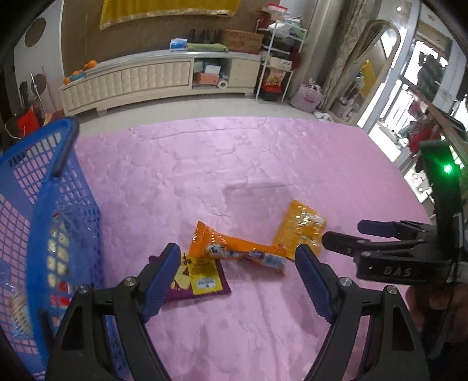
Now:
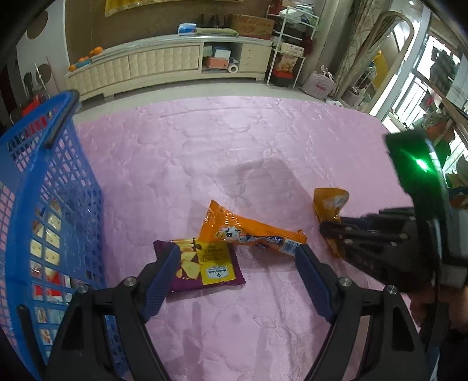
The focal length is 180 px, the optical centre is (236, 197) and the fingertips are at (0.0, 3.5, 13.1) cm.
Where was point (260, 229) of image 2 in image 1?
[242, 245]
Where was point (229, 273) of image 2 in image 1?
[216, 284]
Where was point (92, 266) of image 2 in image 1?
[94, 279]
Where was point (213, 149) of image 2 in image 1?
[200, 171]
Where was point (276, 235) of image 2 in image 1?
[256, 250]
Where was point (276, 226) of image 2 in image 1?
[257, 242]
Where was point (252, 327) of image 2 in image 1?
[239, 332]
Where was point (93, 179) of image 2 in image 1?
[92, 199]
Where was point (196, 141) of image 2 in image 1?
[185, 163]
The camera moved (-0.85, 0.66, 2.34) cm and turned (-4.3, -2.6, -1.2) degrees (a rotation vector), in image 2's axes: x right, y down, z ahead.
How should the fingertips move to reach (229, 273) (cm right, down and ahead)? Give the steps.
Match in image 1: (216, 284)
Lens distortion: small
Corrected for the turn = (216, 284) rotated by (4.3, 2.6, 1.2) degrees = (223, 267)
Parallax in x = 223 - 229 = -6 px, too small to triangulate
Depth ≈ 17.4 cm
Right of the camera ≈ -0.8 cm
Down from the camera ≈ 7.8 cm
Offset = (right, down, depth) - fingertips = (-0.8, 7.8, 17.4) - (0.0, 3.5, 13.1) = (-0.8, 4.3, 4.3) cm
Between the fingers? no
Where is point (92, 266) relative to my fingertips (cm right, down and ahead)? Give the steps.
Match in image 1: (94, 279)
Lens distortion: too large to triangulate
Depth ≈ 13.0 cm
Right of the camera ≈ -14.9 cm
Down from the camera ≈ 7.1 cm
Offset = (right, down, depth) - fingertips = (-14.9, 7.1, 13.0) - (0.0, 3.5, 13.1) = (-14.9, 3.6, -0.1) cm
Between the fingers? no
